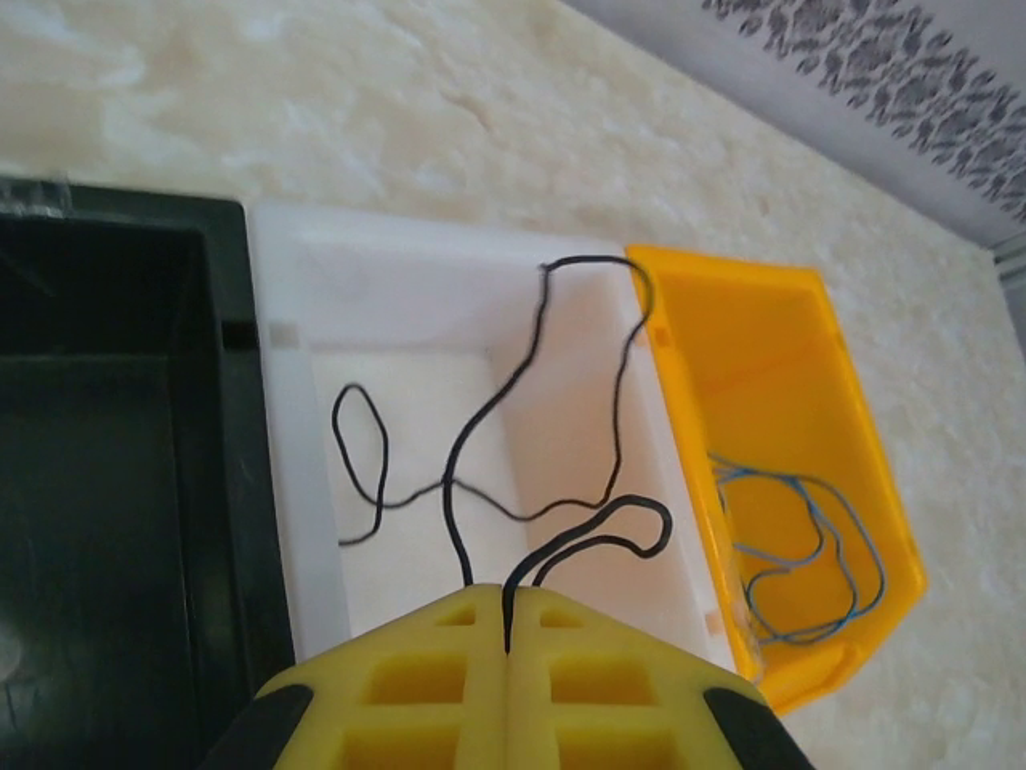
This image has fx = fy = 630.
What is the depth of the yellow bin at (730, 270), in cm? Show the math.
True size: about 18.4 cm
Edges: (733, 260), (847, 681)
Size in pixels = sqrt((847 - 733)^2 + (681 - 260)^2) = 436 px
Distance = focal length * true size / size in pixels = 630 * 18.4 / 436 = 26.6 cm
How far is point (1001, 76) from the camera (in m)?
0.444
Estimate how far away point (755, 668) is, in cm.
18.4
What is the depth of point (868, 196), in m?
0.518
